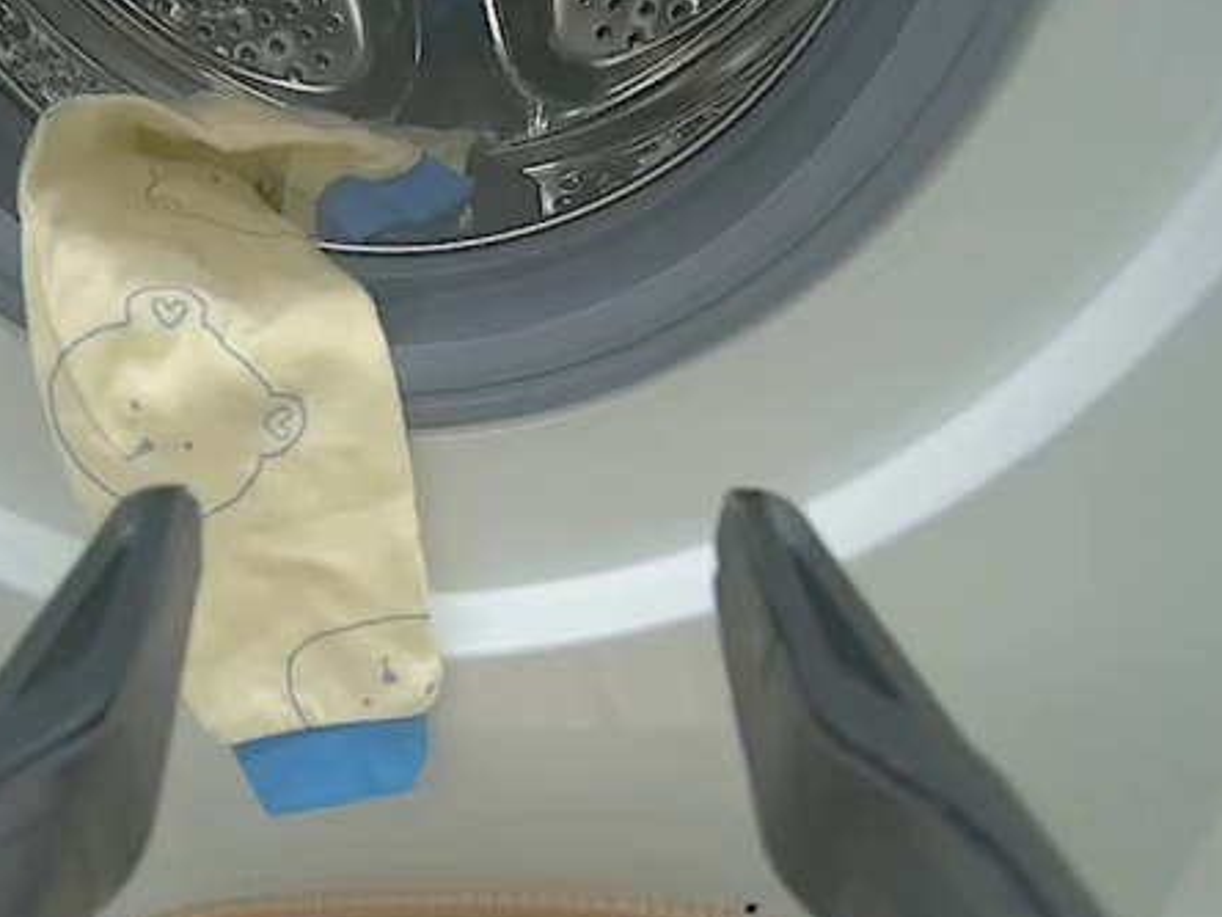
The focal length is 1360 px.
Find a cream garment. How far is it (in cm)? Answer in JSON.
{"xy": [205, 331], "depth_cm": 37.6}
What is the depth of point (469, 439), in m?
0.41
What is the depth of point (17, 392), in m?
0.40
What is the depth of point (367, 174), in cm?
43.2
